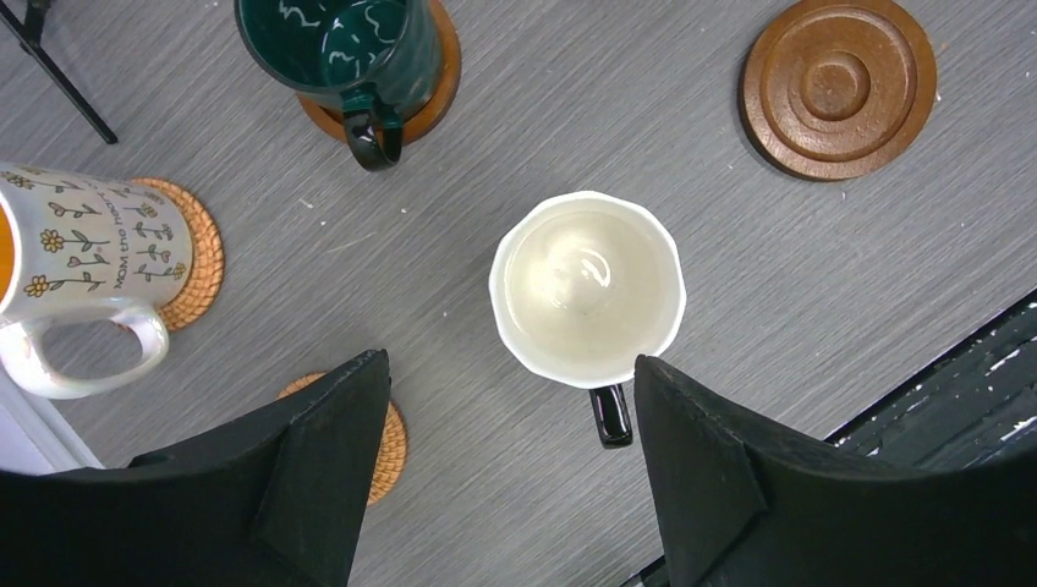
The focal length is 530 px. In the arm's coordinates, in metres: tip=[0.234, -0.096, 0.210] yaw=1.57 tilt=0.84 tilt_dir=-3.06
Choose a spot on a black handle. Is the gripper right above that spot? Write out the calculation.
Black handle: at (607, 396)
Spot straight below the gripper: (529, 330)
Offset right in the image ≈ 0.035 m
Offset up in the image ≈ -0.030 m
Image right, in the arm's axes = (cos(yaw), sin(yaw)) = (cos(1.57), sin(1.57)) = (0.001, 1.000)
Image up, in the arm's axes = (-sin(yaw), cos(yaw)) = (-1.000, 0.001)
Move = offset right · image right + offset up · image up = 0.035 · (0.001, 1.000) + (-0.030) · (-1.000, 0.001) = (0.030, 0.035) m
Target = tip + move = (0.234, -0.096) + (0.030, 0.035) = (0.264, -0.061) m
Length of the move = √(0.030² + 0.035²) = 0.046 m
Lined up (within 0.02 m)? 0.046 ≥ 0.02, so no
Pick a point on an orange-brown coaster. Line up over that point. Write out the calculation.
Orange-brown coaster: at (390, 461)
Spot straight below the gripper: (529, 330)
Offset right in the image ≈ -0.101 m
Offset up in the image ≈ -0.101 m
Image right, in the arm's axes = (cos(yaw), sin(yaw)) = (cos(1.57), sin(1.57)) = (0.001, 1.000)
Image up, in the arm's axes = (-sin(yaw), cos(yaw)) = (-1.000, 0.001)
Move = offset right · image right + offset up · image up = -0.101 · (0.001, 1.000) + (-0.101) · (-1.000, 0.001) = (0.101, -0.101) m
Target = tip + move = (0.234, -0.096) + (0.101, -0.101) = (0.335, -0.197) m
Length of the move = √(0.101² + (-0.101)²) = 0.143 m
Already lined up (within 0.02 m)? 0.143 ≥ 0.02, so no
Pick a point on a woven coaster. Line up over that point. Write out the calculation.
Woven coaster: at (196, 296)
Spot straight below the gripper: (529, 330)
Offset right in the image ≈ -0.236 m
Offset up in the image ≈ 0.010 m
Image right, in the arm's axes = (cos(yaw), sin(yaw)) = (cos(1.57), sin(1.57)) = (0.001, 1.000)
Image up, in the arm's axes = (-sin(yaw), cos(yaw)) = (-1.000, 0.001)
Move = offset right · image right + offset up · image up = -0.236 · (0.001, 1.000) + 0.010 · (-1.000, 0.001) = (-0.010, -0.236) m
Target = tip + move = (0.234, -0.096) + (-0.010, -0.236) = (0.224, -0.332) m
Length of the move = √((-0.010)² + (-0.236)²) = 0.236 m
Already lined up (within 0.02 m)? 0.236 ≥ 0.02, so no
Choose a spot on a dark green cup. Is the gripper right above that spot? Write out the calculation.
Dark green cup: at (351, 51)
Spot straight below the gripper: (529, 330)
Offset right in the image ≈ -0.120 m
Offset up in the image ≈ 0.165 m
Image right, in the arm's axes = (cos(yaw), sin(yaw)) = (cos(1.57), sin(1.57)) = (0.001, 1.000)
Image up, in the arm's axes = (-sin(yaw), cos(yaw)) = (-1.000, 0.001)
Move = offset right · image right + offset up · image up = -0.120 · (0.001, 1.000) + 0.165 · (-1.000, 0.001) = (-0.165, -0.120) m
Target = tip + move = (0.234, -0.096) + (-0.165, -0.120) = (0.069, -0.216) m
Length of the move = √((-0.165)² + (-0.120)²) = 0.204 m
Lined up (within 0.02 m)? 0.204 ≥ 0.02, so no
